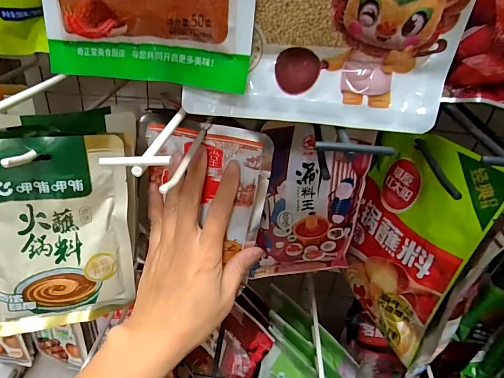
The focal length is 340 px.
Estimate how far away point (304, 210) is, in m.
0.347
